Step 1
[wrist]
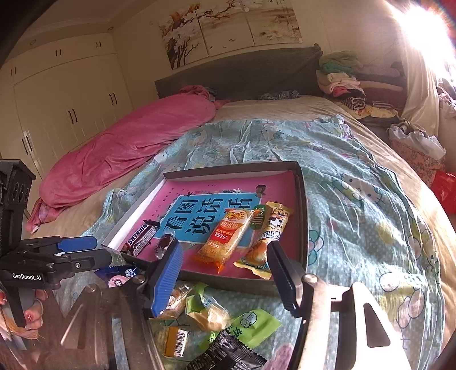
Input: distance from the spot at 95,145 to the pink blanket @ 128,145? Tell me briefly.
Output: They're about 7.2 in apart.
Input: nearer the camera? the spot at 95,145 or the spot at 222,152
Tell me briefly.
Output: The spot at 222,152 is closer to the camera.
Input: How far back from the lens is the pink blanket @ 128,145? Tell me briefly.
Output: 25.0 in or so.
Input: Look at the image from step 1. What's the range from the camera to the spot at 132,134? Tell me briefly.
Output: Approximately 26.3 in.
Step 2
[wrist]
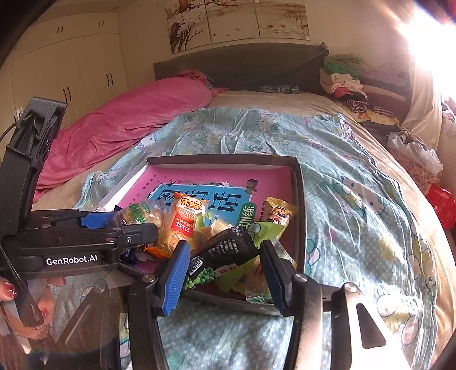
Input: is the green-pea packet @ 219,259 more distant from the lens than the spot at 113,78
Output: Nope
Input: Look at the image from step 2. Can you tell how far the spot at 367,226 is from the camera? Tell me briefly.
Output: Looks like 6.4 in.
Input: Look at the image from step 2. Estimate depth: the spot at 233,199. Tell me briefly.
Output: I'd say 9.7 in.
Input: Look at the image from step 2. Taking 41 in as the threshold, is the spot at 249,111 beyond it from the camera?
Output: Nope
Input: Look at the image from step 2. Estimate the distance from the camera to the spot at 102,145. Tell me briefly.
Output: Approximately 20.5 in.
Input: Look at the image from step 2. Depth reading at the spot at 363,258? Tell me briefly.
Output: About 5.8 in.
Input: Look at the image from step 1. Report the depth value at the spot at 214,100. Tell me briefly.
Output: I'd estimate 70.3 in.
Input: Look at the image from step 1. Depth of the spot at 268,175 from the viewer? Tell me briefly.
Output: Approximately 12.7 in.
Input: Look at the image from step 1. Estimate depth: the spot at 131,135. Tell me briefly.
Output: 26.0 in from the camera.
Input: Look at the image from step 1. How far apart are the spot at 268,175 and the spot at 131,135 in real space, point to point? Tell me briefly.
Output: Looks like 25.6 in.
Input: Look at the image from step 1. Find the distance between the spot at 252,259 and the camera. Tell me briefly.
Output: That's 6.6 in.
